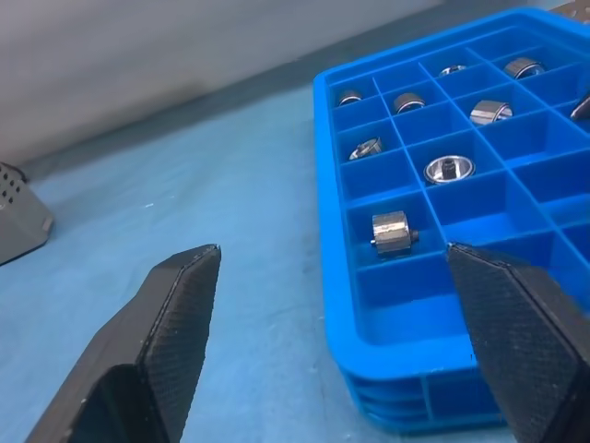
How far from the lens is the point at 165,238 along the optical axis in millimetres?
378

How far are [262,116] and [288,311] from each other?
368 mm

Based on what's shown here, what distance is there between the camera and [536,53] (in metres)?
0.330

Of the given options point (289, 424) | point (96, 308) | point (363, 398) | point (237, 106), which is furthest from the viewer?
point (237, 106)

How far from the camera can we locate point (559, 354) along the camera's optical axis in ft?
0.206

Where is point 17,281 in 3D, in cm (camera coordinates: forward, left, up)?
(42.6, 33.4, -7.0)

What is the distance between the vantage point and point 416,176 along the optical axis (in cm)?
24.6

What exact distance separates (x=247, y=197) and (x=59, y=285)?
224mm

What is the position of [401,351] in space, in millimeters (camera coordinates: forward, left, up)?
(137, -40, -49)

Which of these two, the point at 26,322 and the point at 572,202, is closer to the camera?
the point at 572,202

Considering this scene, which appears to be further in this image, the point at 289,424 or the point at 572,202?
the point at 572,202

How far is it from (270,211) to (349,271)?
0.175 metres

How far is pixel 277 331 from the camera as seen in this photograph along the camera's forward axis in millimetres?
239

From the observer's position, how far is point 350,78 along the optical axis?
0.409 m

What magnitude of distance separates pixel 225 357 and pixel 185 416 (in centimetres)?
17.0

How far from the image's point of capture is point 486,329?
8.4 cm

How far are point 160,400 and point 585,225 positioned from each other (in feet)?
0.668

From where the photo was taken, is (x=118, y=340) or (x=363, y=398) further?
(x=363, y=398)

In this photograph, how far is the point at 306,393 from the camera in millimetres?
200

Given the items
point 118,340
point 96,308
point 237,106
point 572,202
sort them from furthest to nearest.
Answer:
point 237,106
point 96,308
point 572,202
point 118,340

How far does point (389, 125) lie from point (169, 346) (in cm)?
29.3

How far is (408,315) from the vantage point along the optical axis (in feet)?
0.667

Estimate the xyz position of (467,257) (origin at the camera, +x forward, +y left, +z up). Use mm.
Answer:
(95, -45, -9)
